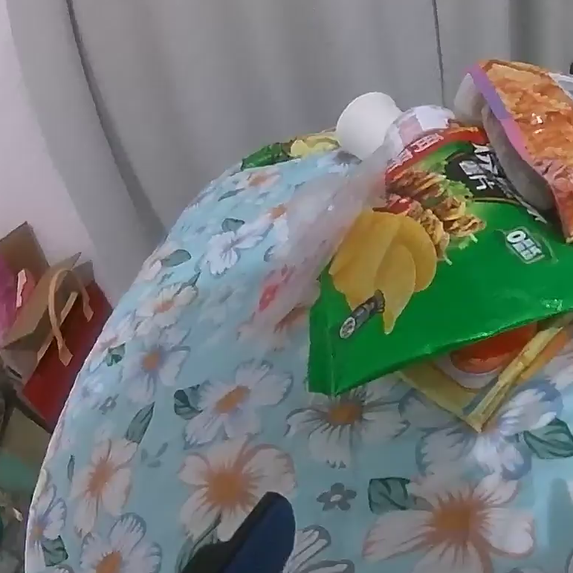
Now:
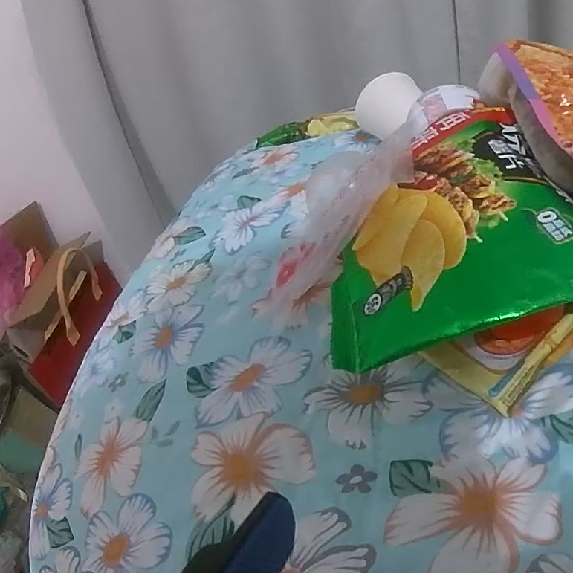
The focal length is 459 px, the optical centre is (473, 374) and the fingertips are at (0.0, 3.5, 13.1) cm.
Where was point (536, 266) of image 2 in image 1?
[506, 286]
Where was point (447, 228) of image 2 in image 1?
[419, 251]
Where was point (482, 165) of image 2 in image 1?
[453, 187]
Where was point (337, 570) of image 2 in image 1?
out of view
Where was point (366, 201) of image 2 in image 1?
[341, 225]
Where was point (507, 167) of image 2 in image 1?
[477, 188]
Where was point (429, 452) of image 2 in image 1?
[407, 470]
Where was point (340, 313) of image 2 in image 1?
[317, 337]
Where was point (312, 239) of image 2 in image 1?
[292, 262]
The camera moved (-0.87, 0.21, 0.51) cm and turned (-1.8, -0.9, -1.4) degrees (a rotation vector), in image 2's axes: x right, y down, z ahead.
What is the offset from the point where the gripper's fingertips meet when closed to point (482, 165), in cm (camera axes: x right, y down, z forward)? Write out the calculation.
Same point in image 1: (453, 187)
Lens distortion: too large to triangulate
Estimated depth: about 21.4 cm
Right of the camera: about 0.5 cm
Down from the camera: about -10.5 cm
From the fingertips = (right, down, depth) - fingertips = (0.5, -10.5, 21.4) - (0.0, 3.5, 13.1) = (0.5, -14.0, 8.3) cm
Between the fingers? no
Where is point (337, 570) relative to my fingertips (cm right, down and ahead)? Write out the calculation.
Same point in image 1: out of view, so can't triangulate
Estimated depth: about 16.4 cm
Right of the camera: about -5.4 cm
Down from the camera: about 7.7 cm
From the fingertips = (right, down, depth) - fingertips = (-5.4, 7.7, 16.4) - (0.0, 3.5, 13.1) = (-5.4, 4.2, 3.3) cm
Between the fingers? no
